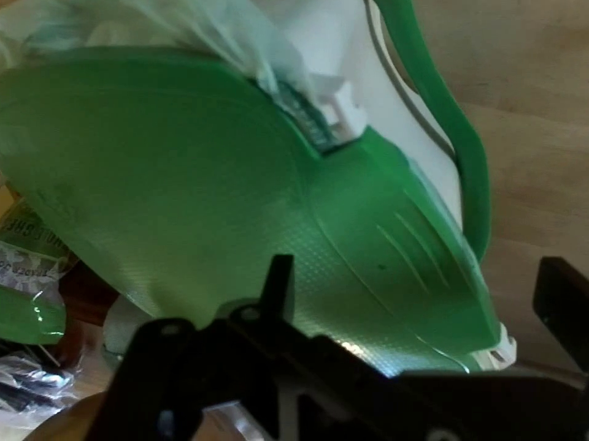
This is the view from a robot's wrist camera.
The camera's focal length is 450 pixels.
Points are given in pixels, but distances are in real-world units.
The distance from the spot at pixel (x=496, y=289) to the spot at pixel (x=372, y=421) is 49.0 cm.
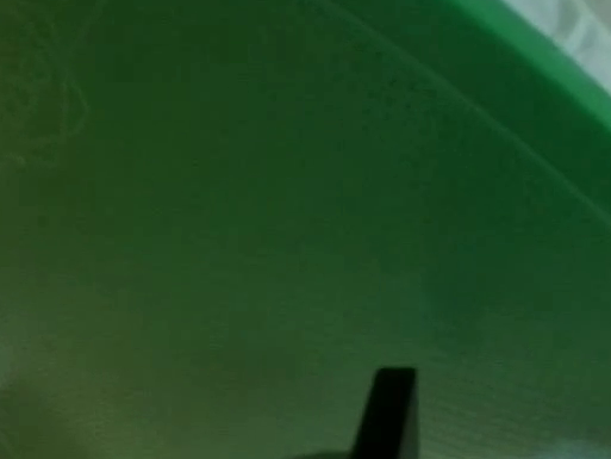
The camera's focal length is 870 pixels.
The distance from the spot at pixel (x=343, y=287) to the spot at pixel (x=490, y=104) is 4.9 cm.
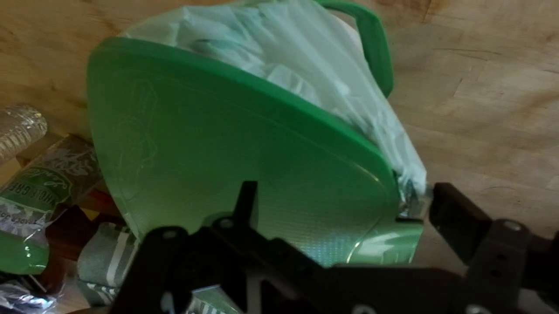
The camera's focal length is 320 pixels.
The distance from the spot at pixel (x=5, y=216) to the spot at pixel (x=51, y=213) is 4.8 cm.
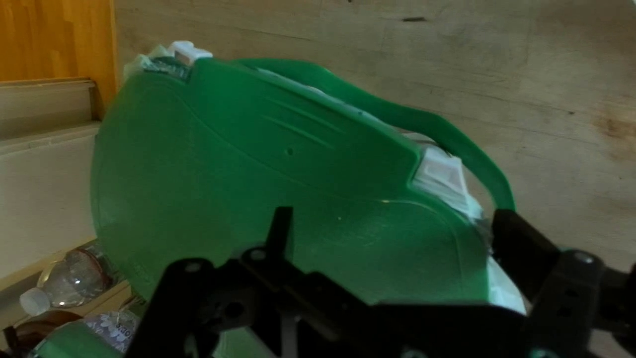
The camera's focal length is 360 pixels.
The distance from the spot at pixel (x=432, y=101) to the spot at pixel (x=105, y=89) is 184.3 cm.
